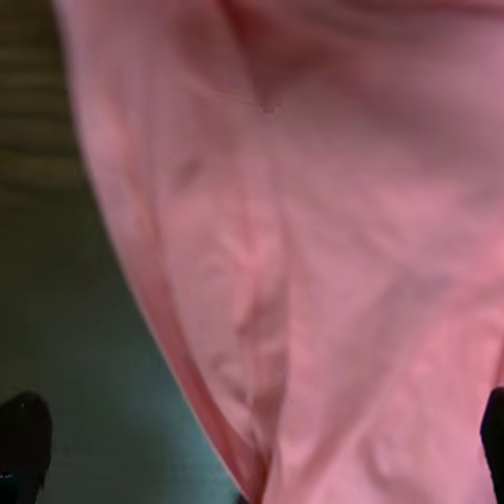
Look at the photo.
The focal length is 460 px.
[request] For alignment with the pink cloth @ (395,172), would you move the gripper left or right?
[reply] right
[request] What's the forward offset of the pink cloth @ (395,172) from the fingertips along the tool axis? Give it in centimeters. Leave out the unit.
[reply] 13.3
